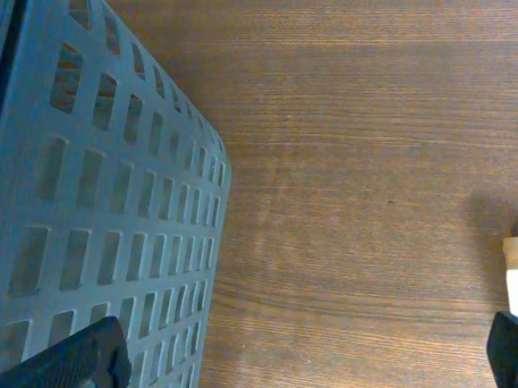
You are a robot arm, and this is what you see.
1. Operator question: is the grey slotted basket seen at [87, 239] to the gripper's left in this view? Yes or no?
Yes.
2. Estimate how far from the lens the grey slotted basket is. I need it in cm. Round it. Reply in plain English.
Its depth is about 17 cm.
